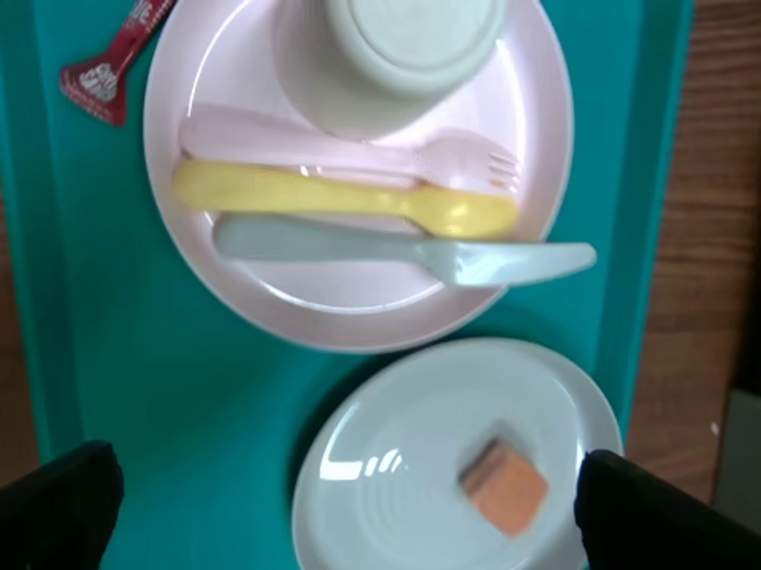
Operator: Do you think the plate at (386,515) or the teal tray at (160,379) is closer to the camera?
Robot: The teal tray is closer.
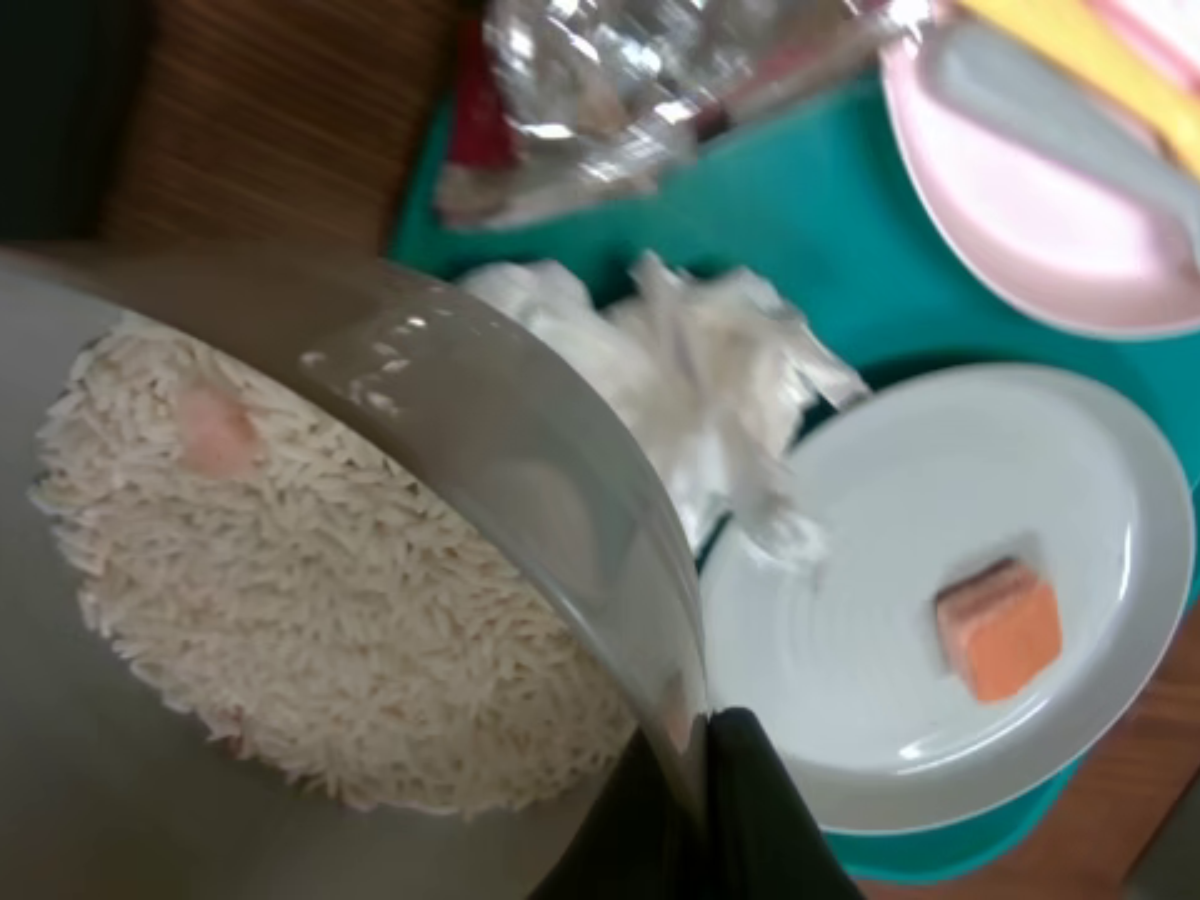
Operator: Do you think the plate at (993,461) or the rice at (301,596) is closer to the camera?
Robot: The rice is closer.
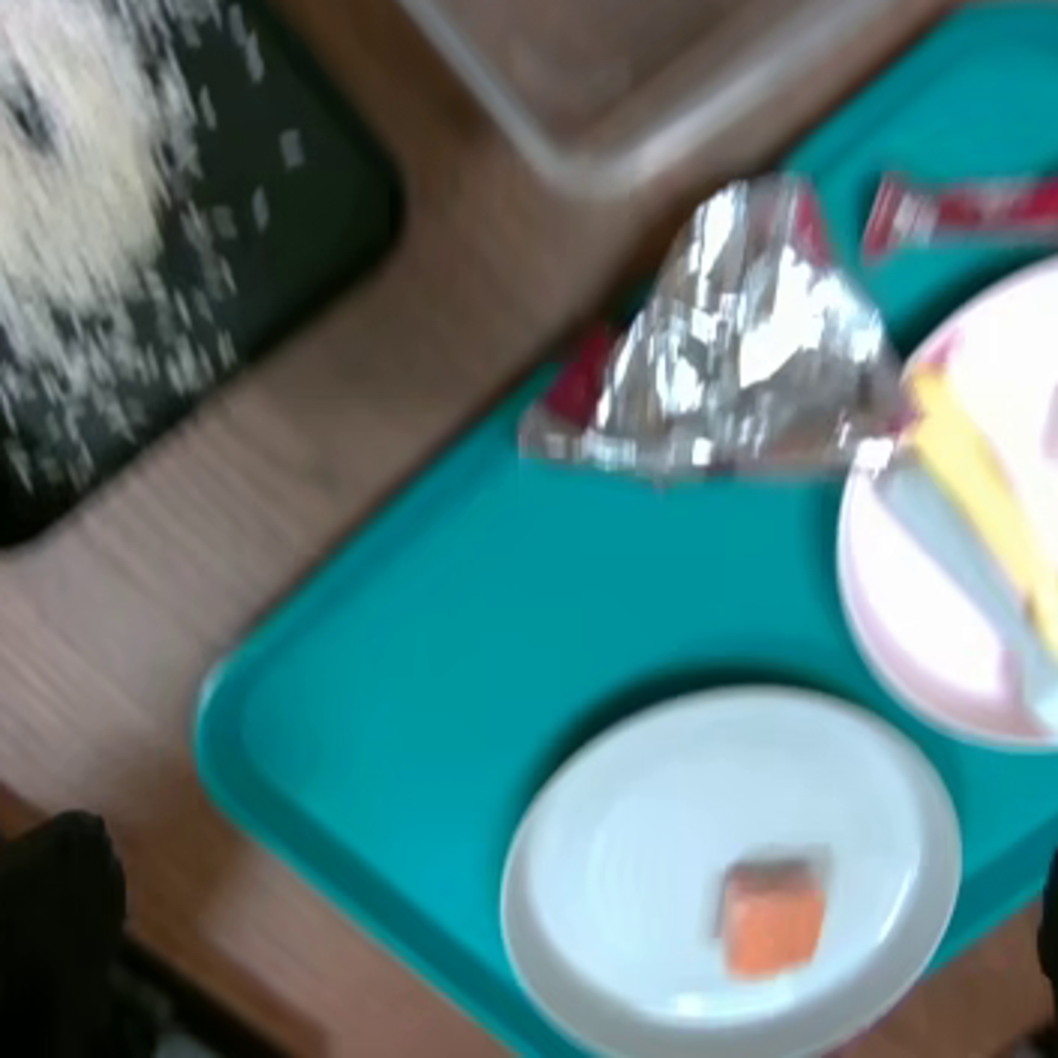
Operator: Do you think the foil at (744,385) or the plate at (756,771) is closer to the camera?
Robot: The foil is closer.
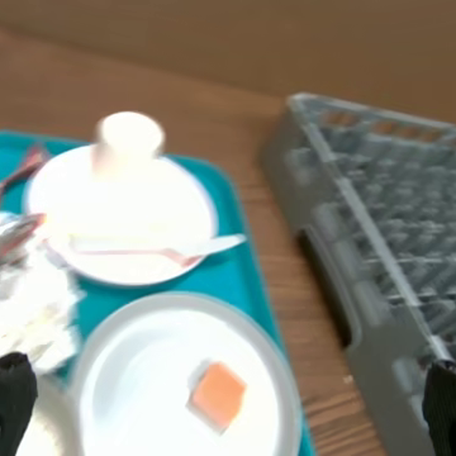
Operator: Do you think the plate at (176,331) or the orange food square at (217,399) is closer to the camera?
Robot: The orange food square is closer.
